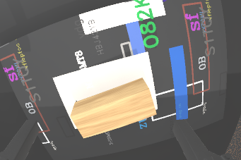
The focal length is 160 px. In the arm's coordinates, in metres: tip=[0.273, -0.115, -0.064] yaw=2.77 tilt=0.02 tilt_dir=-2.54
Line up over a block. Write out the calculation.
Block: at (113, 108)
Going straight down, the gripper lands at: (105, 110)
Error right in the image: about 0.007 m
Error up in the image: about 0.003 m
Image right, in the arm's axes = (cos(yaw), sin(yaw)) = (cos(2.77), sin(2.77)) = (-0.932, 0.363)
Image up, in the arm's axes = (-sin(yaw), cos(yaw)) = (-0.363, -0.932)
Move = error right * image right + error up * image up = 0.007 * (-0.932, 0.363) + 0.003 * (-0.363, -0.932) = (-0.008, 0.000) m
Goal = tip + move = (0.273, -0.115) + (-0.008, 0.000) = (0.265, -0.115) m
Distance to move = sqrt((-0.008)^2 + 0.000^2) = 0.008 m
Lined up already (within 0.02 m)? 0.008 < 0.02, so yes
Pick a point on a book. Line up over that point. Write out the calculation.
Book: at (118, 56)
Going straight down, the gripper lands at: (105, 110)
Error right in the image: about 0.012 m
Error up in the image: about 0.042 m
Image right, in the arm's axes = (cos(yaw), sin(yaw)) = (cos(2.77), sin(2.77)) = (-0.932, 0.363)
Image up, in the arm's axes = (-sin(yaw), cos(yaw)) = (-0.363, -0.932)
Move = error right * image right + error up * image up = 0.012 * (-0.932, 0.363) + 0.042 * (-0.363, -0.932) = (-0.026, -0.035) m
Goal = tip + move = (0.273, -0.115) + (-0.026, -0.035) = (0.247, -0.150) m
Distance to move = sqrt((-0.026)^2 + (-0.035)^2) = 0.044 m
Lined up already (within 0.02 m)? 0.044 >= 0.02, so no
